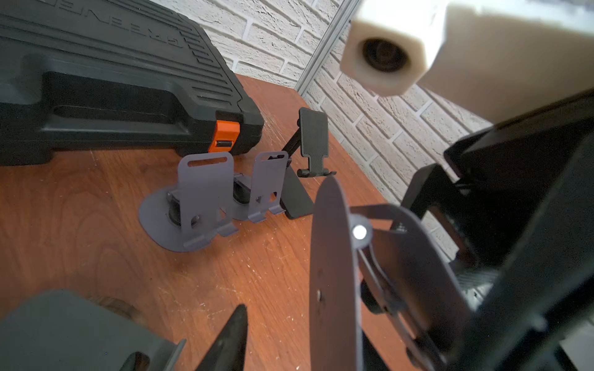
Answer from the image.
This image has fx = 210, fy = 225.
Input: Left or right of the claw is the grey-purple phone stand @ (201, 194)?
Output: left
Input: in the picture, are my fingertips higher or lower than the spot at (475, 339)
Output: higher
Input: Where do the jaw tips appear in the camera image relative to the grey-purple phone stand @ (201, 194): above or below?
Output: below
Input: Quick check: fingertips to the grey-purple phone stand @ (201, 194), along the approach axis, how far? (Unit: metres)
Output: 0.114
